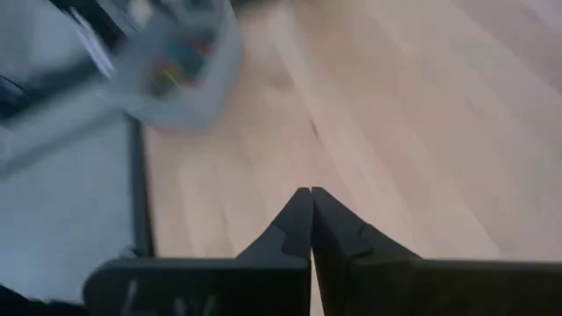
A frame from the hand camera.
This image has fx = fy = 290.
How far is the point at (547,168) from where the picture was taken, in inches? It's about 10 inches away.
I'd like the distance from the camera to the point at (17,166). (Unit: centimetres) Close to 48 centimetres.
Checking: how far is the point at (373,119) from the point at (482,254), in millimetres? Around 169 millimetres, point to point.
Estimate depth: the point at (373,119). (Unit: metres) About 0.33 metres.
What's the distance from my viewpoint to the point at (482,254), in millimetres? I'd estimate 246 millimetres.
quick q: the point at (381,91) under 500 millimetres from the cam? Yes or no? Yes
